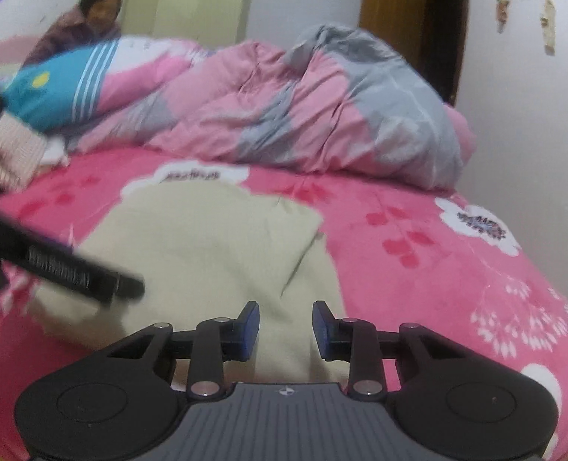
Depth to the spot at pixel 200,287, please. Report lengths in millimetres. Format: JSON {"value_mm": 192}
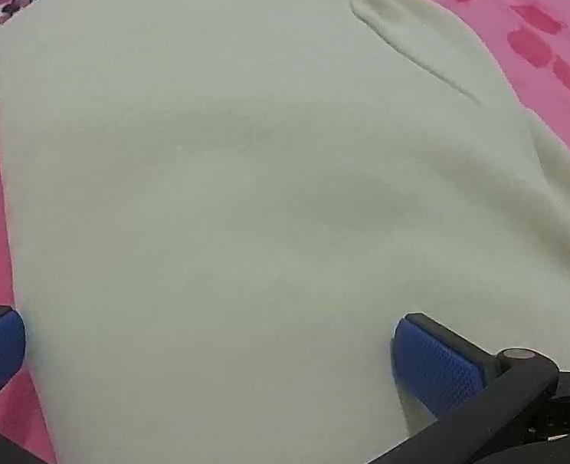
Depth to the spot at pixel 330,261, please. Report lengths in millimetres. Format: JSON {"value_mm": 158}
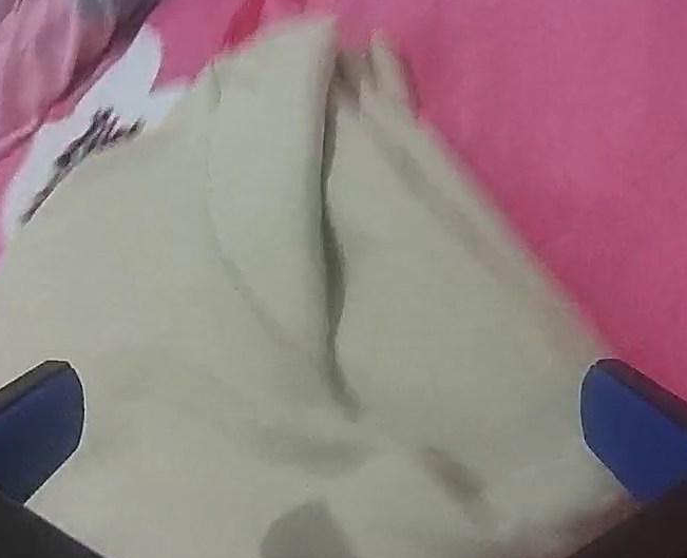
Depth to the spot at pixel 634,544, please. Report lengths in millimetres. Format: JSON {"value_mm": 65}
